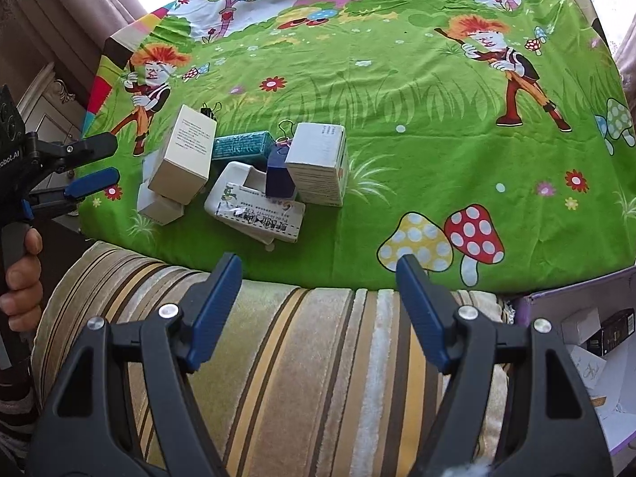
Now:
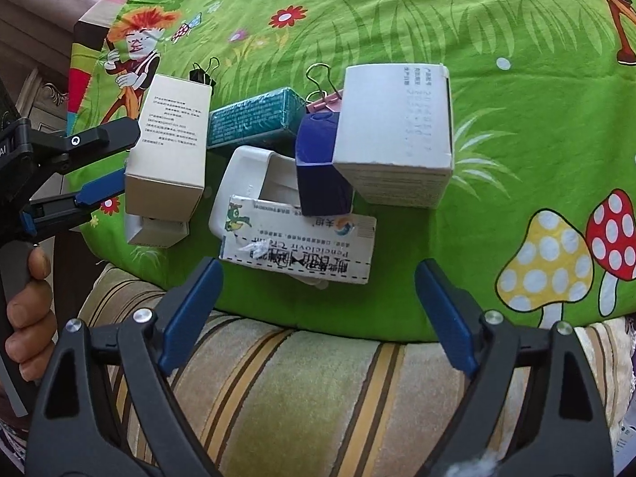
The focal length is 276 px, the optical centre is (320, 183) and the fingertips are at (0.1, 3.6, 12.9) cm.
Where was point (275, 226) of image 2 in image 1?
[250, 201]
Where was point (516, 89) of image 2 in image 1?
[404, 144]
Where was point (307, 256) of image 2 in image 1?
[265, 218]
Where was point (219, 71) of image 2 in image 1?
[220, 113]
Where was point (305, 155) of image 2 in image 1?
[272, 163]
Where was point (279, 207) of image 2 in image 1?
[253, 191]
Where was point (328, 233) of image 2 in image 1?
[278, 208]
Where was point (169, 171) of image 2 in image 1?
[189, 164]
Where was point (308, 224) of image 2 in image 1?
[268, 202]
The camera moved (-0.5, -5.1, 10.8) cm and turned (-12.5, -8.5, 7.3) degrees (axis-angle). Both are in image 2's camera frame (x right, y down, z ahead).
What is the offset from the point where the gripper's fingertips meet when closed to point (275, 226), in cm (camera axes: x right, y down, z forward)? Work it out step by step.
Same point in image 1: (250, 201)
Lens distortion: small
With the camera's turn undone = (250, 201) rotated by (12.5, 8.5, -7.3) degrees = (291, 147)
Shift in y = 147 - 226 = -79 px
Pixels from centre = 147 - 183 = -36 px
Depth = (focal length * move down - pixels from centre * move ahead) / shift = (276 * (-5.1) - (-36) * 10.8) / (-79) = (-1407.6 - (-388.8)) / (-79) = -1018.8 / (-79) = 12.9 cm
Right of the camera = (x - centre x) * depth / focal length = (275 - 320) * 12.9 / 276 = -2.1 cm
Down from the camera = (y - centre y) * depth / focal length = (226 - 183) * 12.9 / 276 = 2.0 cm
Offset = (right, down, depth) - fingertips = (-2.1, 2.0, 12.9) - (0.1, 3.6, 12.9) = (-2.2, -1.6, 0.0) cm
Would the fingertips close on that exact spot? maybe
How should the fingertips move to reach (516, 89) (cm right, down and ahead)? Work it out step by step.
Same point in image 1: (404, 144)
Lens distortion: too large to triangulate
Depth ~ 13.1 cm
Right of the camera ~ 12.1 cm
Down from the camera ~ -5.8 cm
Offset = (right, down, depth) - fingertips = (12.1, -5.8, 13.1) - (0.1, 3.6, 12.9) = (12.0, -9.4, 0.2) cm
Would the fingertips close on that exact spot? no
